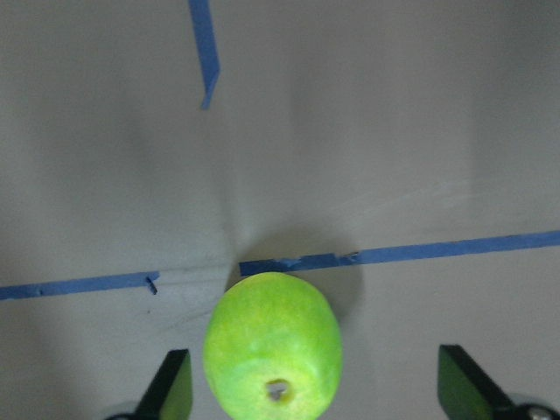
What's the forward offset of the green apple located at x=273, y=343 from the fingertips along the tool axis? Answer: 1.5 inches.
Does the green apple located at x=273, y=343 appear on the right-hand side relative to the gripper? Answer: No.
